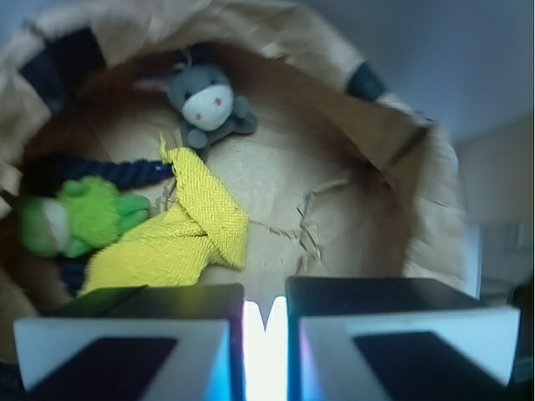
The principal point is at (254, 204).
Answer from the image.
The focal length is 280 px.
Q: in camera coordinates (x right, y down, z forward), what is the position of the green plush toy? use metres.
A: -0.100, 0.007, 0.165
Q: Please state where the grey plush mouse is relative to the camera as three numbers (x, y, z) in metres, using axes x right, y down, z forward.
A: -0.034, -0.069, 0.167
